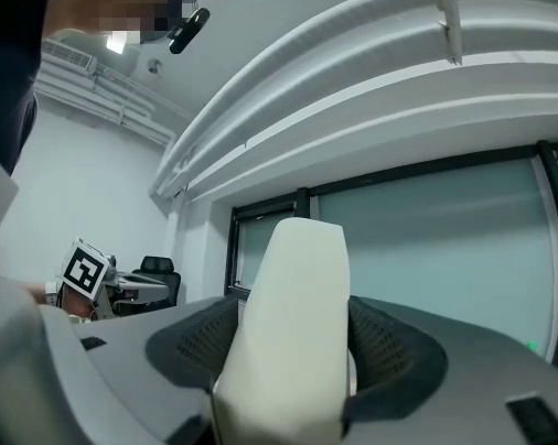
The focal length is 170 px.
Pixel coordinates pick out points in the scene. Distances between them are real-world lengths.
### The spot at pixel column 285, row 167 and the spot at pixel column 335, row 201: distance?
approx 425 millimetres

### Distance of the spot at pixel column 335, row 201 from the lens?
Approximately 1122 millimetres.

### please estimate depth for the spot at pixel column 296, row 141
That's 987 millimetres.

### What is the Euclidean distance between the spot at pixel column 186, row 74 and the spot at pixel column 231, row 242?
About 2050 millimetres, straight-line.

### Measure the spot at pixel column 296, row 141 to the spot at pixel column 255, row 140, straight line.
It comes to 285 millimetres.

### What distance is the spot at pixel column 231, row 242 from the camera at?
Its depth is about 1715 millimetres.

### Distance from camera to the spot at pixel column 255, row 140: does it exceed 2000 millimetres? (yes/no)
No.

